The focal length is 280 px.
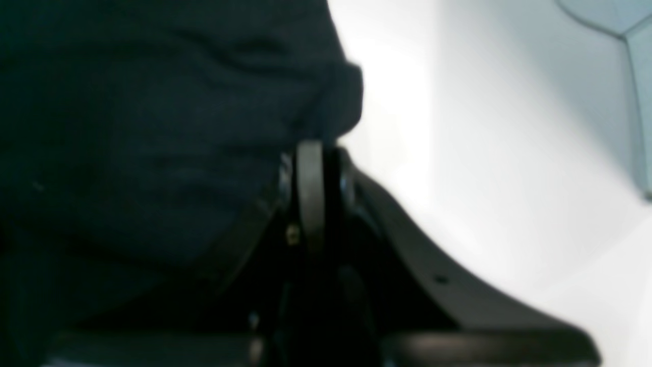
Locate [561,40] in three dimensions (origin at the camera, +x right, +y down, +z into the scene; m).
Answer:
(0.133, -0.082, 0.157)

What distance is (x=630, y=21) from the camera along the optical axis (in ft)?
0.525

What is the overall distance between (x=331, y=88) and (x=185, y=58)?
66mm

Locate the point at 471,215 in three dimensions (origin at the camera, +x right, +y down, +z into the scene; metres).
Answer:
(0.070, 0.015, 0.135)

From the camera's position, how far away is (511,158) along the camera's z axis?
14.2 centimetres

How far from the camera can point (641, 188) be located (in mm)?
151

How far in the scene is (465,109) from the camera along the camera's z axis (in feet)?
0.466

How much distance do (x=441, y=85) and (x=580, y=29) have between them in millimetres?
99

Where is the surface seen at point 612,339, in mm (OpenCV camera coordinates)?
(144, 78, 137)

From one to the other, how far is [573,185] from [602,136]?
36 mm

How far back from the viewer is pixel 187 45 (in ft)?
0.401

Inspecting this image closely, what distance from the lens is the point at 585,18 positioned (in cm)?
16.1

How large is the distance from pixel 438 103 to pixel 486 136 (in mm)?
29

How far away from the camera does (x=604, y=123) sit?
0.153 m

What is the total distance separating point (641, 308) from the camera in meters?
0.142

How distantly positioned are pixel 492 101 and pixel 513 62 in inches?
1.08

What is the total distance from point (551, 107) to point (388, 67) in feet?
0.303

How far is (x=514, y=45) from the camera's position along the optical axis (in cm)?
15.2
